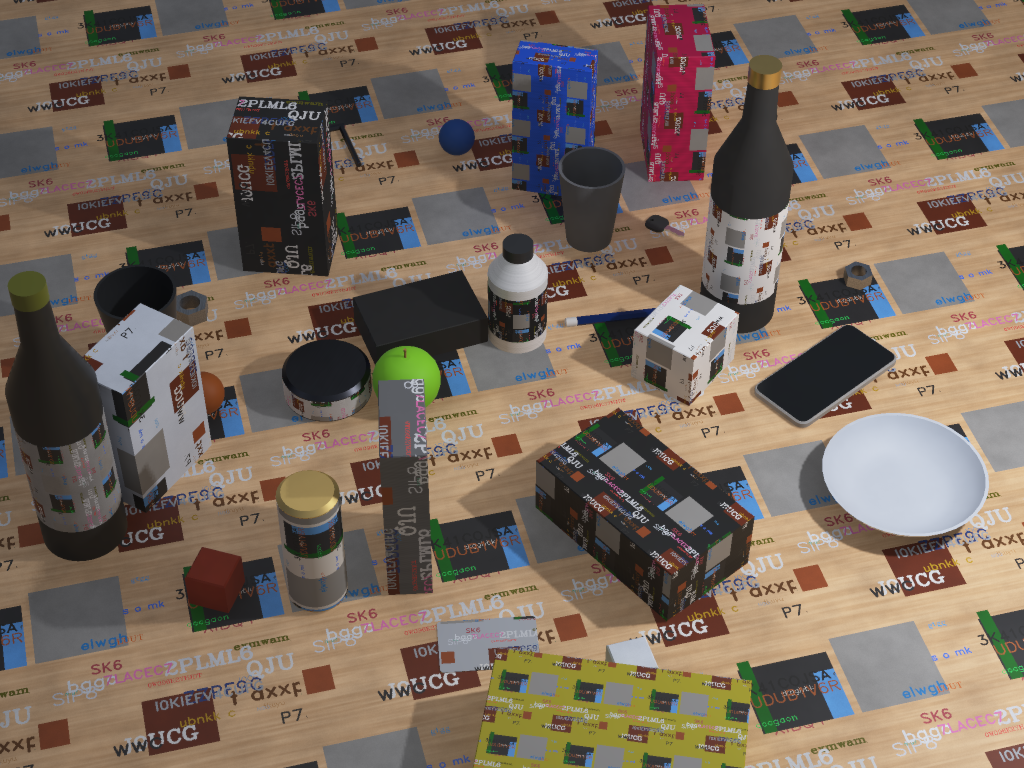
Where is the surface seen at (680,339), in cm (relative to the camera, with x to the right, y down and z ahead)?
(16.0, -4.2, 182.0)

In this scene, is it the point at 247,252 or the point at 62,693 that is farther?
the point at 247,252

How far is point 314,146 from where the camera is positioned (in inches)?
72.96

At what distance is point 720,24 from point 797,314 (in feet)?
1.66

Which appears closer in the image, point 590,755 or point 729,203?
point 590,755

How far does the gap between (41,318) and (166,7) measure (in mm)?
878

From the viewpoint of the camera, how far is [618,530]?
165.3 cm

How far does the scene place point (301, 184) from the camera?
1889 millimetres

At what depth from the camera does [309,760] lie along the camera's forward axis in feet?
5.13

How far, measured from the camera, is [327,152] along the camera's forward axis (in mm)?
1916

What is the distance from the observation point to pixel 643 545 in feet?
5.38

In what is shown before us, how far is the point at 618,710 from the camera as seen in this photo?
1.53m

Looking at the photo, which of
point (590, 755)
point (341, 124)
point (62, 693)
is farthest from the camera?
point (341, 124)

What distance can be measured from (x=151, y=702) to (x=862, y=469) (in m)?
0.68

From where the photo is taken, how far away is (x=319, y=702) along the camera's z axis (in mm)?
1604

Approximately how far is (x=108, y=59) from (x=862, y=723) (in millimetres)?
1198

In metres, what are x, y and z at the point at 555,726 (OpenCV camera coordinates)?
(0.034, 0.272, 1.518)
